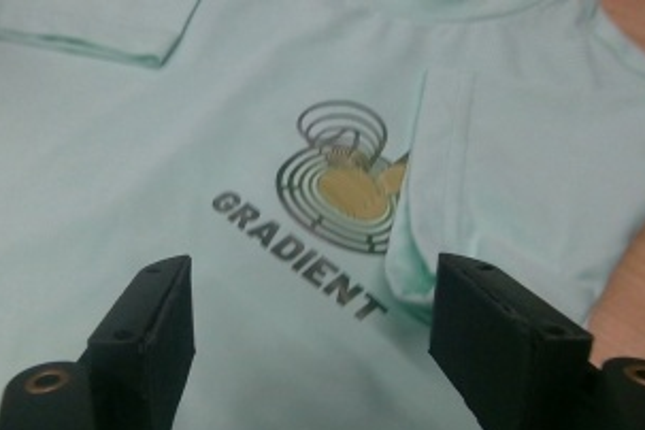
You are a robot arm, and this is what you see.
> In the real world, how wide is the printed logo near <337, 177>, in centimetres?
Best guess: 4.1 centimetres.
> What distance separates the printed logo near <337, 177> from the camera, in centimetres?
The depth is 16.8 centimetres.
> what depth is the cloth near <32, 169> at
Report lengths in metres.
Somewhere near 0.172 metres.
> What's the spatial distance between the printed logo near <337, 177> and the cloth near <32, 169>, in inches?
Around 4.5 inches, point to point.
